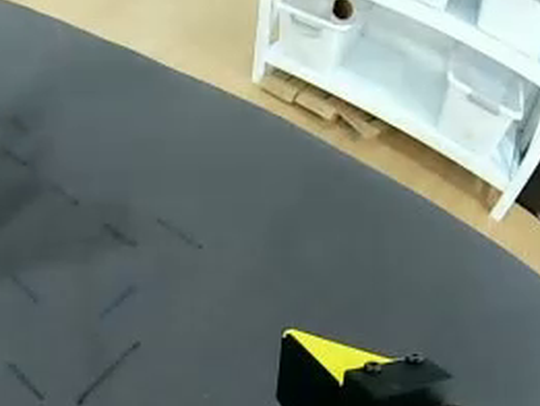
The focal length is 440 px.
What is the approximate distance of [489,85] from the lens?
1.38m

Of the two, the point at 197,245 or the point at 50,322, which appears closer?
the point at 50,322

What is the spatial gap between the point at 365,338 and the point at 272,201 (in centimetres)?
14.1

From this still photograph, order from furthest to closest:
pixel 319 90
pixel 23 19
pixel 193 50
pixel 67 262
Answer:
pixel 193 50
pixel 319 90
pixel 23 19
pixel 67 262

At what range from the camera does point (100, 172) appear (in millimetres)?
368

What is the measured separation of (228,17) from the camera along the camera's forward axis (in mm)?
2130

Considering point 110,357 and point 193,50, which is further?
point 193,50

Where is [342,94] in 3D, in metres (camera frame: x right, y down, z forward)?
(0.276, -0.383, 1.551)

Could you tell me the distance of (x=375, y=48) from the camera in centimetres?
169.6

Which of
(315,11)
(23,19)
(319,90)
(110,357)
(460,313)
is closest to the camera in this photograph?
(110,357)

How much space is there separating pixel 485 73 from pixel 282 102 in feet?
2.66

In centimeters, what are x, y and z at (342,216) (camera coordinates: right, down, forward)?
(6.4, 1.2, 38.0)

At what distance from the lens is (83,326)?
10.77 inches

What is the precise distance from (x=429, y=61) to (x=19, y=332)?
5.946ft

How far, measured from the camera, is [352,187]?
0.41 metres

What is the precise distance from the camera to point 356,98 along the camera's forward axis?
1524 mm

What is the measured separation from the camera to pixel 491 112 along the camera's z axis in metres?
1.32

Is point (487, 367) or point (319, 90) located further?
point (319, 90)

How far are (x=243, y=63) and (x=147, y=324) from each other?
171.9 centimetres

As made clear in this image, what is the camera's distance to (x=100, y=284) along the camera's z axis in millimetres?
297

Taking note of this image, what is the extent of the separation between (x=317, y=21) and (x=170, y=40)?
2.624 ft

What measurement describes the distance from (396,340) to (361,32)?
165.0cm

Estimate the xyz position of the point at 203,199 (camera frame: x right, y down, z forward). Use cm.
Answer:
(-5.6, -0.3, 36.7)
